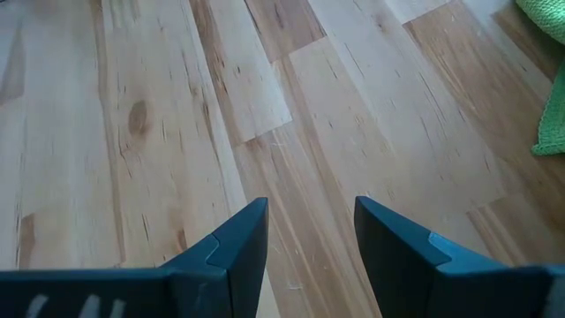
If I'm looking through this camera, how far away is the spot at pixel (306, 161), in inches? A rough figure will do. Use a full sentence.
In this image, the depth of the spot at pixel (306, 161) is roughly 7 in.
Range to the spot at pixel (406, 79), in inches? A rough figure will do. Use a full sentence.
The distance from the camera to the spot at pixel (406, 79) is 7 in.
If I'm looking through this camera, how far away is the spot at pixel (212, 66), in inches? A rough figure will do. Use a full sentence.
The camera is separated from the spot at pixel (212, 66) by 8 in.
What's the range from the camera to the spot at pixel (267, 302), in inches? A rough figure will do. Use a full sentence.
Seen from the camera, the spot at pixel (267, 302) lies at a depth of 6 in.
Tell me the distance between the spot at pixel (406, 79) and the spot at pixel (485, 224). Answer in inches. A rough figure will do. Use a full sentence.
The distance of the spot at pixel (406, 79) from the spot at pixel (485, 224) is about 4 in.
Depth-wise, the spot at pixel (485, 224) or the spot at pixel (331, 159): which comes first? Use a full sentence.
Checking the spot at pixel (485, 224) against the spot at pixel (331, 159), the one with less depth is the spot at pixel (485, 224).
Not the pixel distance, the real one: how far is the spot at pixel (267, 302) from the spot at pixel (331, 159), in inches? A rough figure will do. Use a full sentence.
Measured in 3D, the distance from the spot at pixel (267, 302) to the spot at pixel (331, 159) is 3 in.
